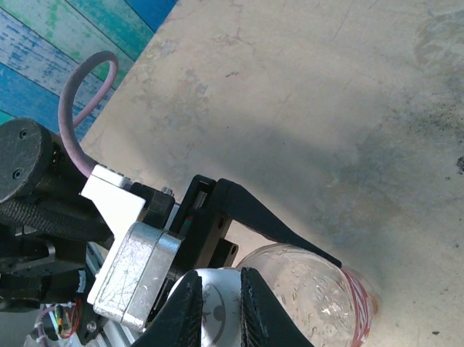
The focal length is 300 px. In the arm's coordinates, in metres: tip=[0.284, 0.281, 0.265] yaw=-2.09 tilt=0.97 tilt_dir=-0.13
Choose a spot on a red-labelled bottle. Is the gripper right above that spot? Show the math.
Red-labelled bottle: pixel (310, 296)
Where the gripper would land: (231, 286)
Error right in the image ≈ 0.008 m
Error up in the image ≈ -0.001 m
Image right, in the arm's axes = (cos(yaw), sin(yaw)) = (cos(-2.09), sin(-2.09)) = (-0.496, -0.868)
Image up, in the arm's axes = (-sin(yaw), cos(yaw)) = (0.868, -0.496)
Move = error right · image right + error up · image up = 0.008 · (-0.496, -0.868) + (-0.001) · (0.868, -0.496) = (-0.005, -0.006) m
New position = tip + move = (0.284, 0.281) + (-0.005, -0.006) = (0.279, 0.275) m
Length of the move = √((-0.005)² + (-0.006)²) = 0.008 m
Lined up (within 0.02 m)? 0.008 < 0.02, so yes
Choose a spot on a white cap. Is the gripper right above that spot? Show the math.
White cap: pixel (219, 319)
Where the gripper would land: (231, 286)
Error right in the image ≈ -0.003 m
Error up in the image ≈ -0.010 m
Image right, in the arm's axes = (cos(yaw), sin(yaw)) = (cos(-2.09), sin(-2.09)) = (-0.496, -0.868)
Image up, in the arm's axes = (-sin(yaw), cos(yaw)) = (0.868, -0.496)
Move = error right · image right + error up · image up = -0.003 · (-0.496, -0.868) + (-0.010) · (0.868, -0.496) = (-0.007, 0.008) m
New position = tip + move = (0.284, 0.281) + (-0.007, 0.008) = (0.277, 0.289) m
Length of the move = √((-0.007)² + 0.008²) = 0.011 m
Lined up (within 0.02 m)? 0.011 < 0.02, so yes
